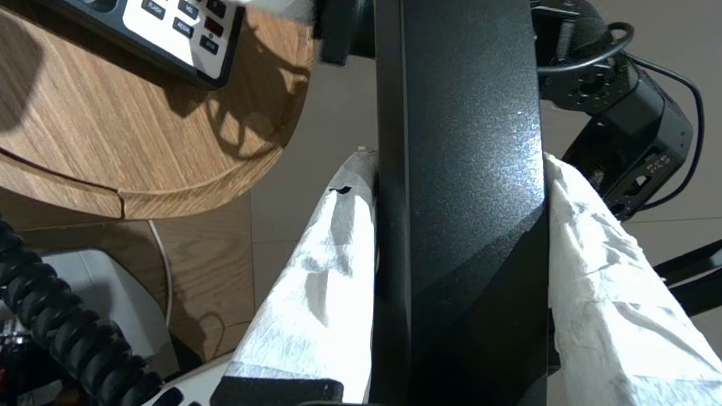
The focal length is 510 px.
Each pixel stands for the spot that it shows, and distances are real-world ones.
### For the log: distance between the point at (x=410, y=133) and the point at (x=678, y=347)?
0.056m

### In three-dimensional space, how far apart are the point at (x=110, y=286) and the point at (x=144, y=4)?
0.521m

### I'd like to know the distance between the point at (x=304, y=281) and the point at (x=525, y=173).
0.048m

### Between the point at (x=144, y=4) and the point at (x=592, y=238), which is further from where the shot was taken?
the point at (x=144, y=4)

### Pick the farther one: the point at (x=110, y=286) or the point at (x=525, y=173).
the point at (x=110, y=286)

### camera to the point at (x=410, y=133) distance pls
0.096m

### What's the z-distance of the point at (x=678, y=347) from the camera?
0.063m

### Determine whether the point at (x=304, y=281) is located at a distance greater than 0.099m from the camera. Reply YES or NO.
NO

